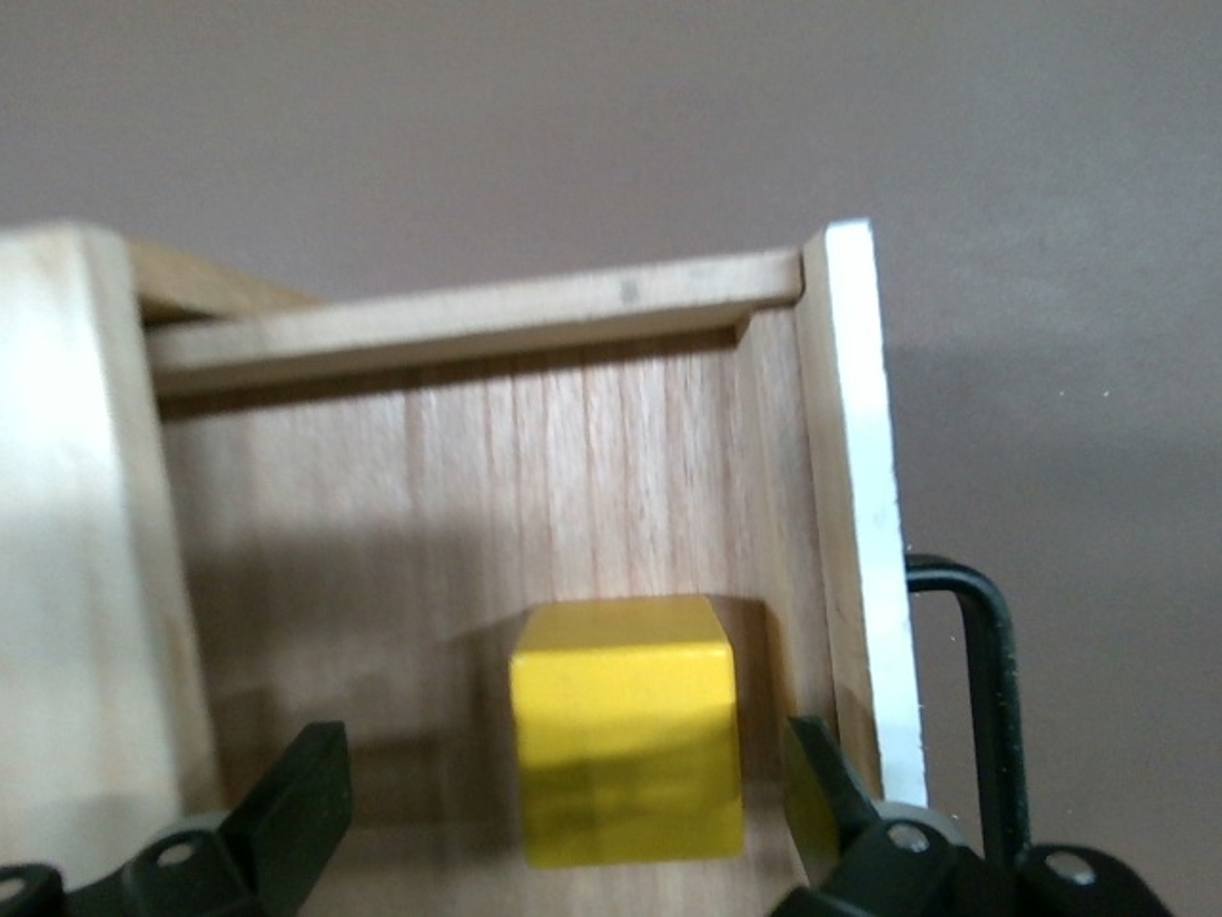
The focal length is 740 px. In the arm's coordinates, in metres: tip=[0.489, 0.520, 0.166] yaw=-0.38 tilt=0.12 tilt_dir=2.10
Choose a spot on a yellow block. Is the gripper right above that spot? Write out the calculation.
Yellow block: pixel (627, 751)
Where the gripper would land: (566, 730)
Error right in the picture ≈ 0.014 m
Error up in the picture ≈ 0.000 m
Picture right, in the arm's axes = (cos(yaw), sin(yaw)) = (cos(-0.38), sin(-0.38)) = (0.929, -0.371)
Picture up, in the arm's axes = (-sin(yaw), cos(yaw)) = (0.371, 0.929)
Move = error right × picture right + error up × picture up = 0.014 × (0.929, -0.371) + 0.000 × (0.371, 0.929) = (0.013, -0.005) m
Target = tip + move = (0.489, 0.520) + (0.013, -0.005) = (0.502, 0.515) m
Distance to move = √(0.013² + (-0.005)²) = 0.014 m
Lined up (within 0.02 m)? 0.014 < 0.02, so yes
